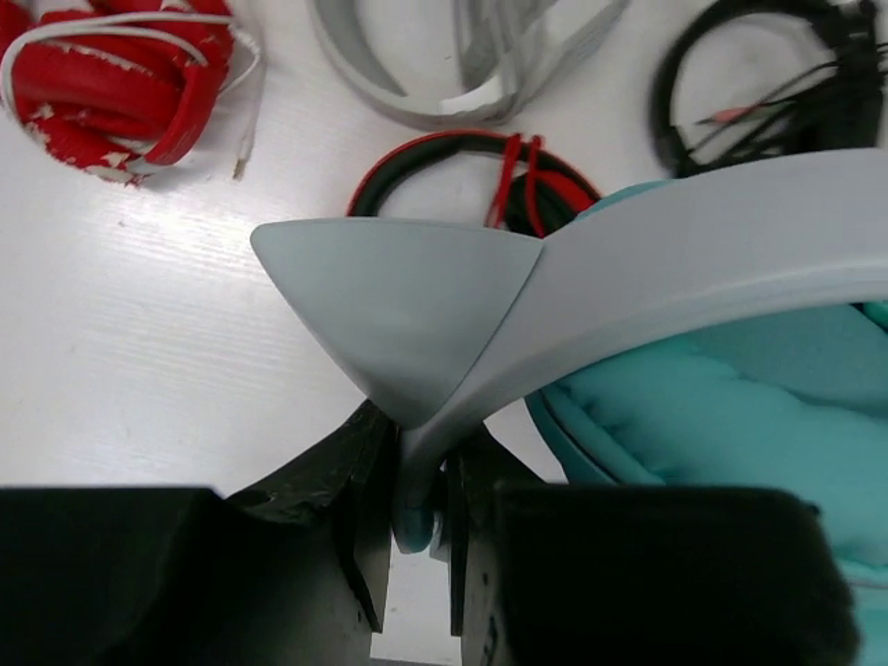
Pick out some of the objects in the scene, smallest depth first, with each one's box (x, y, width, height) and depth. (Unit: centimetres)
- red headphones: [0, 0, 234, 183]; 28.6 cm
- white headphones: [308, 0, 322, 128]; 31.1 cm
- black headphones: [348, 130, 254, 106]; 33.7 cm
- black headphones: [649, 0, 233, 178]; 37.9 cm

